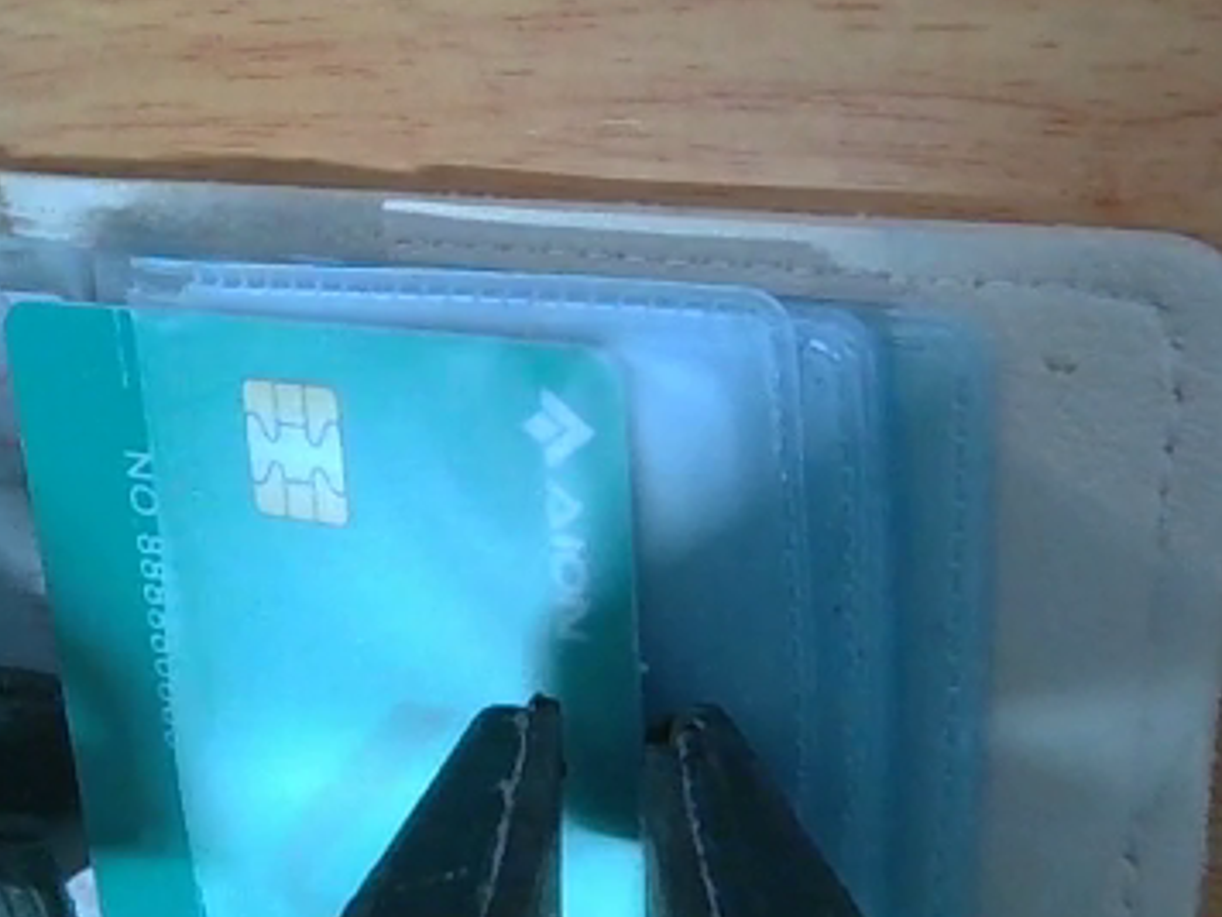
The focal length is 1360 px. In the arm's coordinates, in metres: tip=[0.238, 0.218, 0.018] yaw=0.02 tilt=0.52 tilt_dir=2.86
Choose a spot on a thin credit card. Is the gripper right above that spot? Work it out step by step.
Thin credit card: pixel (324, 540)
Spot straight below the gripper: (607, 773)
Error right in the picture ≈ -0.023 m
Error up in the picture ≈ 0.013 m
Picture right, in the arm's axes = (cos(yaw), sin(yaw)) = (cos(0.02), sin(0.02)) = (1.000, 0.020)
Picture up, in the arm's axes = (-sin(yaw), cos(yaw)) = (-0.020, 1.000)
Move = error right × picture right + error up × picture up = -0.023 × (1.000, 0.020) + 0.013 × (-0.020, 1.000) = (-0.023, 0.013) m
Goal = tip + move = (0.238, 0.218) + (-0.023, 0.013) = (0.215, 0.231) m
Length of the move = √((-0.023)² + 0.013²) = 0.026 m
Lined up (within 0.02 m)? 0.026 ≥ 0.02, so no
